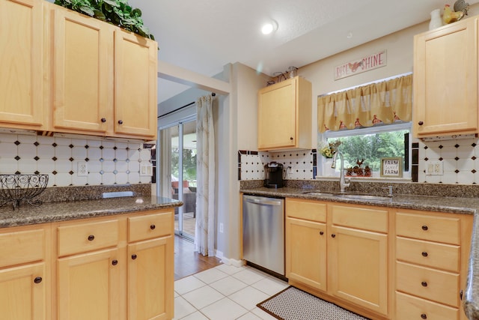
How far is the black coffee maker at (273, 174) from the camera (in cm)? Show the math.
Endpoints: (273, 161), (273, 187)
Real size ~ 34.0 cm
Size in the image = 187 - 161 = 26 px
Focal length ~ 230 px
Distance = focal length * real size / size in the image = 230 * 34.0 / 26 = 300.8 cm
